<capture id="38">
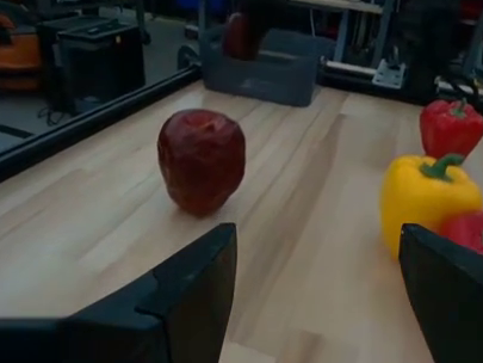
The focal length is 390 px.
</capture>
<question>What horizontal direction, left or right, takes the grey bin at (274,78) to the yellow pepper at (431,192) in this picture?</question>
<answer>right</answer>
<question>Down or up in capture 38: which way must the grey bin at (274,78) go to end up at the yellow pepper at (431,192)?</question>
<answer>down</answer>
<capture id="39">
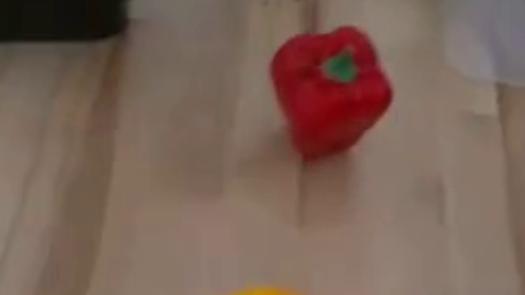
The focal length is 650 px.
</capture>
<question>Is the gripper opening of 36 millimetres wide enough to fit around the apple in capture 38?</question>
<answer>no</answer>
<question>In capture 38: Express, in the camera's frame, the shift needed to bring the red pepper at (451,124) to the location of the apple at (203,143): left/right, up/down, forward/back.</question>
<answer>246 millimetres to the left, 33 millimetres down, 133 millimetres back</answer>
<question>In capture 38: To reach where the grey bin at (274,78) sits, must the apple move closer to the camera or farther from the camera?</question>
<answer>farther</answer>
